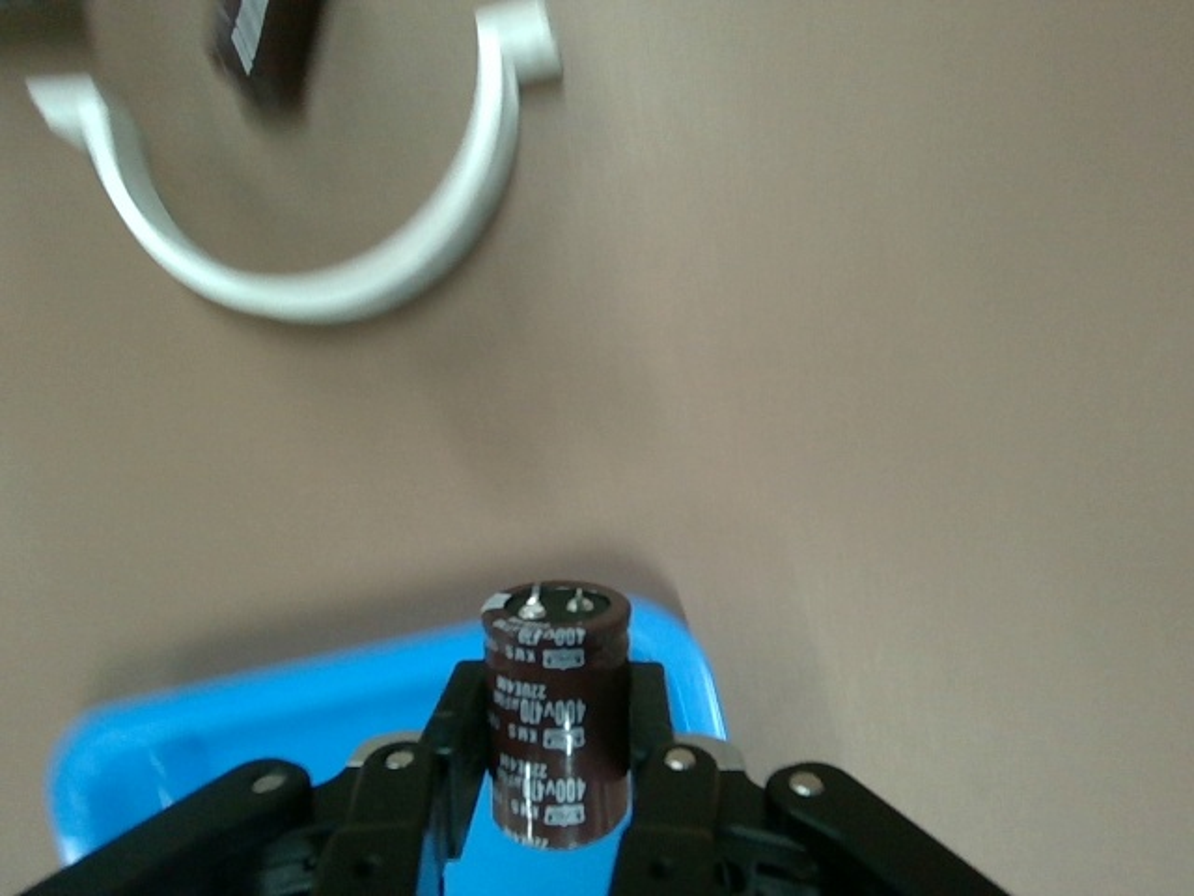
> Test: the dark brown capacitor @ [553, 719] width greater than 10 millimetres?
Yes.
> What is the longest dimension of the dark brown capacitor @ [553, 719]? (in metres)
0.050
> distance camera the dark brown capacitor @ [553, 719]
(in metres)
0.133
